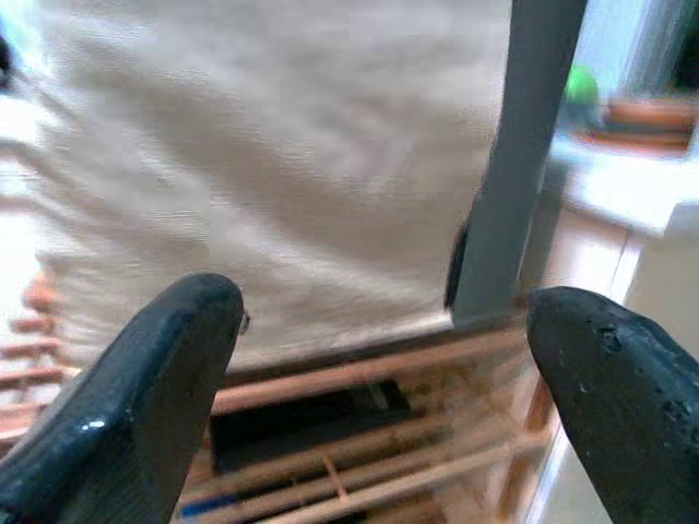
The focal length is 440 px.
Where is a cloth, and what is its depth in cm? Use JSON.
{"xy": [274, 164], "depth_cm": 30.8}
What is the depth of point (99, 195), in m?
0.282
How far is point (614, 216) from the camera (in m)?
0.475
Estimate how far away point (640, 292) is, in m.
0.495
